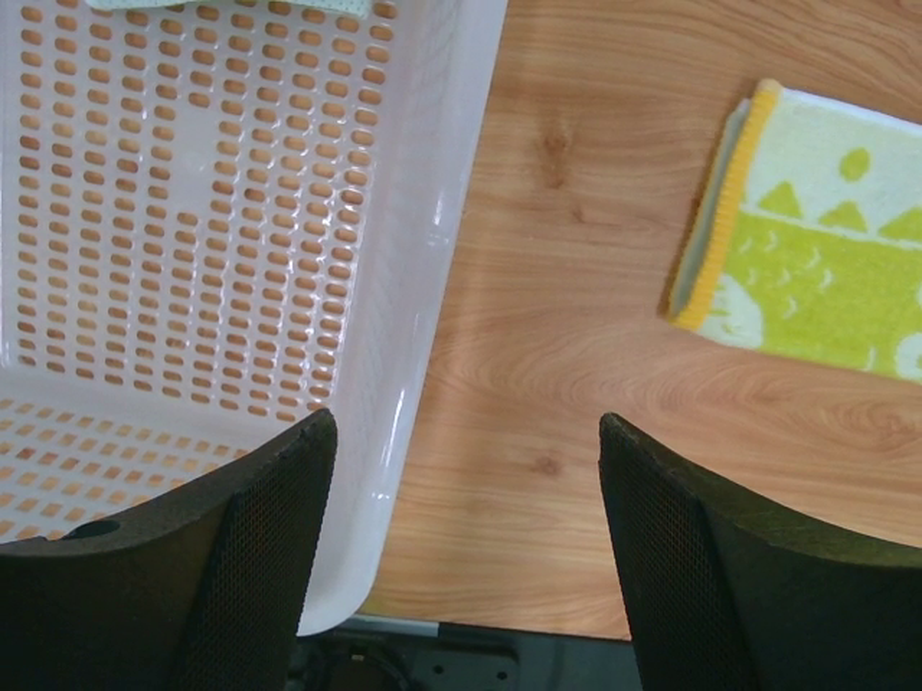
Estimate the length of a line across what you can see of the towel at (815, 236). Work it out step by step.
Actual span ≈ 12.6 cm
Edge pixels: (792, 355), (842, 103)
Span in pixels = √((842 - 792)² + (355 - 103)²) = 257 px
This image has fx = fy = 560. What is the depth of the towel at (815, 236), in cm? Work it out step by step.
Distance from the camera = focal length × actual span / span in pixels = 560 × 12.6 / 257 = 27.5 cm
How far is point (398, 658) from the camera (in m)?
0.351
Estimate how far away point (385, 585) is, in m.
0.347
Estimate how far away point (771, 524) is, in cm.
7.9
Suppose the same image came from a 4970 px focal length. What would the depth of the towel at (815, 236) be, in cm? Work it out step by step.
Distance from the camera = focal length × actual span / span in pixels = 4970 × 12.6 / 257 = 243.7 cm
